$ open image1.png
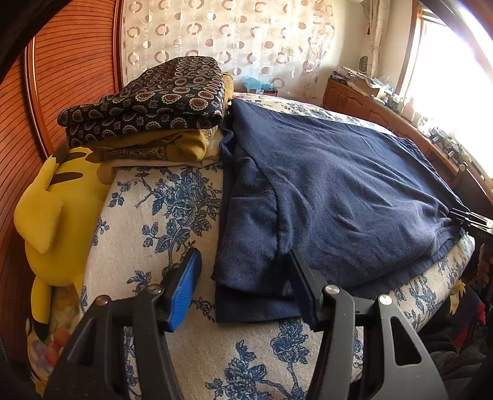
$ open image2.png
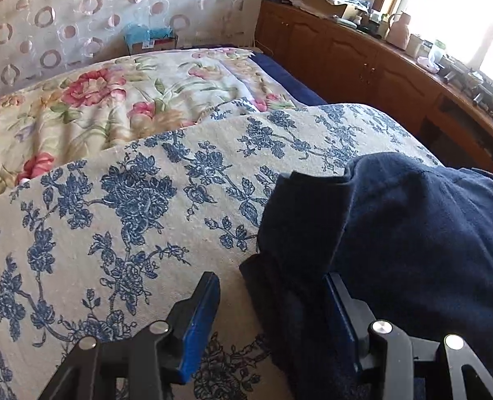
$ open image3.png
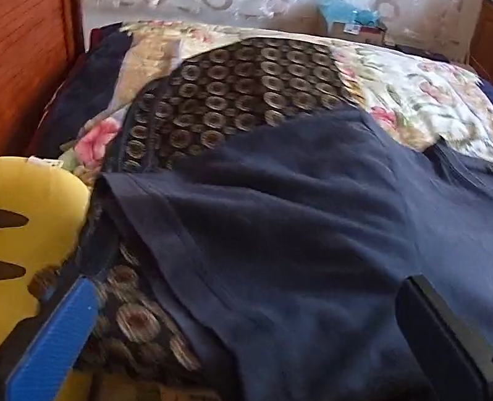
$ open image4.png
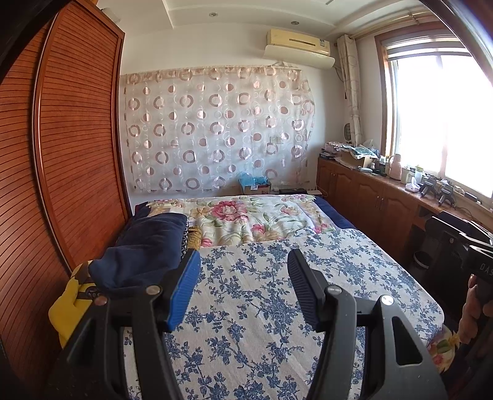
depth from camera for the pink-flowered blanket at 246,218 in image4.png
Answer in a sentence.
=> In camera coordinates, the pink-flowered blanket at 246,218 in image4.png has a depth of 47.2 in.
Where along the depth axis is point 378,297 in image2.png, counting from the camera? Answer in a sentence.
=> The depth of point 378,297 in image2.png is 4.2 in.
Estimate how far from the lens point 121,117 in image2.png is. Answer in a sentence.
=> Measured from the camera, point 121,117 in image2.png is 24.6 in away.
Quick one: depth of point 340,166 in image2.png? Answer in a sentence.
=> Seen from the camera, point 340,166 in image2.png lies at a depth of 8.1 in.
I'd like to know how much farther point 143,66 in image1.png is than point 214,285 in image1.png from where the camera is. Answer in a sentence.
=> Relative to the camera, point 143,66 in image1.png is deeper than point 214,285 in image1.png by 47.8 in.
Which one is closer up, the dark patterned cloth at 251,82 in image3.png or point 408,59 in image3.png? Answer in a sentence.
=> In the comparison between the dark patterned cloth at 251,82 in image3.png and point 408,59 in image3.png, the closer to the camera is the dark patterned cloth at 251,82 in image3.png.
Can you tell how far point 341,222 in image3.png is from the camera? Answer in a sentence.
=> The range from the camera to point 341,222 in image3.png is 6.6 in.
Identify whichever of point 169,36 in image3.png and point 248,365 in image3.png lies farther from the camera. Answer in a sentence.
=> Of point 169,36 in image3.png and point 248,365 in image3.png, the more remote from the camera is point 169,36 in image3.png.
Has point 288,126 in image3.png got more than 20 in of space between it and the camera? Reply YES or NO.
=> NO
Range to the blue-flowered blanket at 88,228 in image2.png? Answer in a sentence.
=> The distance between the lens and the blue-flowered blanket at 88,228 in image2.png is 5.3 in.
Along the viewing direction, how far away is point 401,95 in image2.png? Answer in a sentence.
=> The distance between the camera and point 401,95 in image2.png comes out to 38.1 in.
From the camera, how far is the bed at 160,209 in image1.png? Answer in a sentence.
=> The camera sees the bed at 160,209 in image1.png at a depth of 5.6 in.
